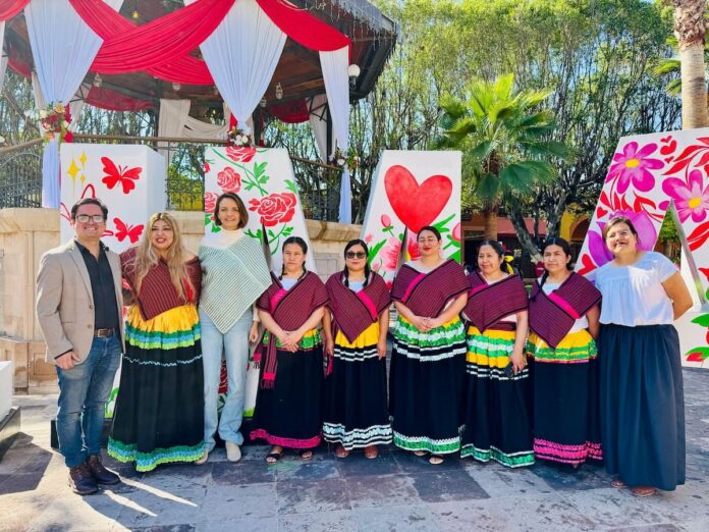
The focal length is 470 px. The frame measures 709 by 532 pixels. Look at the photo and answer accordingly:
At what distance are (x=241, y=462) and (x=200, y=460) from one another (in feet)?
0.89

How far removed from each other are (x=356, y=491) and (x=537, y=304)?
1.65 meters

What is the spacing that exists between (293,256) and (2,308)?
5.19m

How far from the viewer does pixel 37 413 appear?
4.52 metres

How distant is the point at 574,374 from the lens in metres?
2.98

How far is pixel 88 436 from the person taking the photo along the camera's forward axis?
287 cm

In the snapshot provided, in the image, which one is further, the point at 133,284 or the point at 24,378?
the point at 24,378

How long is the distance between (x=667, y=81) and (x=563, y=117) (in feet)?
10.5

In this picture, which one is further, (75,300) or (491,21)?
(491,21)

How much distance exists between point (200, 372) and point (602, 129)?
14853 mm

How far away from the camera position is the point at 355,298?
3.18m

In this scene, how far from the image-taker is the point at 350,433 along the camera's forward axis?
10.5 ft

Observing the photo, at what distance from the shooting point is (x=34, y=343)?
19.4ft

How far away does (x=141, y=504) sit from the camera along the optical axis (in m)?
2.59

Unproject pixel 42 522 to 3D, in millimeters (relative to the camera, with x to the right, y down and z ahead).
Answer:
(-1615, 1325, 2424)

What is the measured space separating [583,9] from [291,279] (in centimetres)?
1412

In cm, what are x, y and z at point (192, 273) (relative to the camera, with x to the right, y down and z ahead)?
(-107, 5, 308)

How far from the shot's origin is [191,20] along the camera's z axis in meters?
6.30

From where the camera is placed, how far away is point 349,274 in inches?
129

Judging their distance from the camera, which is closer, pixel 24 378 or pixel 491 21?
pixel 24 378

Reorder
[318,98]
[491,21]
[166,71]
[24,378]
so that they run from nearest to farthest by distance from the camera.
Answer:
[24,378], [166,71], [318,98], [491,21]

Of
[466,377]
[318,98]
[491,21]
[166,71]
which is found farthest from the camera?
[491,21]

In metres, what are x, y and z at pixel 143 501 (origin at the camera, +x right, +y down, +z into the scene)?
(-1.18, 1.32, 2.62)
